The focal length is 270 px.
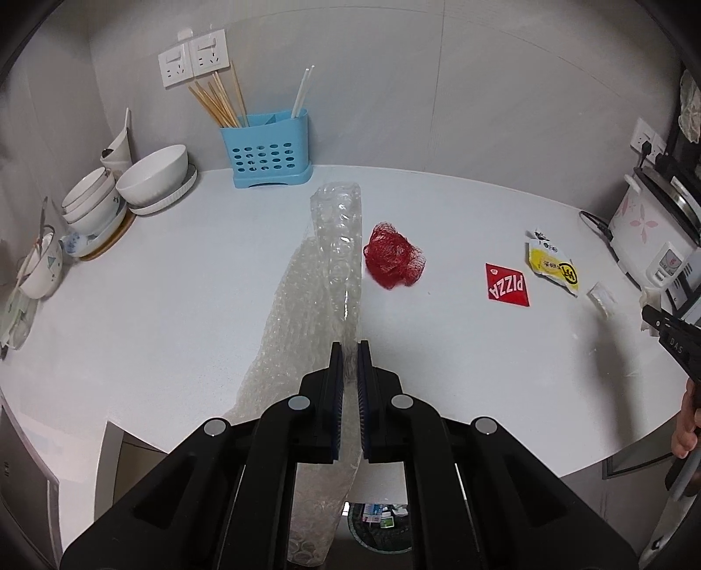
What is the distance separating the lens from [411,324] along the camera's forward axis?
0.967 feet

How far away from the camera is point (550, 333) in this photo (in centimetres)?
27.9

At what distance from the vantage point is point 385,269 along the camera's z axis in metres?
0.301

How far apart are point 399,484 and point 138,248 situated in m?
0.536

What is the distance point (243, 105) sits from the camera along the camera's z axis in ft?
1.331

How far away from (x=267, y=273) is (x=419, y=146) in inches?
14.64

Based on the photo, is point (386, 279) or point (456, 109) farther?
point (456, 109)

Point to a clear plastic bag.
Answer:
(601,298)

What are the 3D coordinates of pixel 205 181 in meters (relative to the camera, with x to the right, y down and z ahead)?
(-0.318, -0.238, 0.508)

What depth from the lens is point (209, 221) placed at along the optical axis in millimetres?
416

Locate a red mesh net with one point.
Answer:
(393, 254)

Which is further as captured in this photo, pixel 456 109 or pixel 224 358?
pixel 456 109

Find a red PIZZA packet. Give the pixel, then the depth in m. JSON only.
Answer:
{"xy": [507, 285], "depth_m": 0.324}

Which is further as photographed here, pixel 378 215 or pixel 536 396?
pixel 378 215

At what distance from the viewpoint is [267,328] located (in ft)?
0.951

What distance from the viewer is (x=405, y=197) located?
0.446m

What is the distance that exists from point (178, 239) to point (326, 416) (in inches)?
17.33

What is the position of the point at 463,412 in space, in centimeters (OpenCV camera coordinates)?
(11.5, 12.4, 23.1)

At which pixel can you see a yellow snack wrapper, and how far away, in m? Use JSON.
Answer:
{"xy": [553, 263], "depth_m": 0.330}

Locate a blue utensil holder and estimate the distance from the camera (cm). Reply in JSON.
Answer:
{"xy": [267, 149], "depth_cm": 41.4}

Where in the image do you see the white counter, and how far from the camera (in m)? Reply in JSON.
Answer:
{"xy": [175, 298], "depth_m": 0.315}

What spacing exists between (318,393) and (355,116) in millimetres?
489

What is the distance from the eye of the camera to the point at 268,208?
16.87 inches
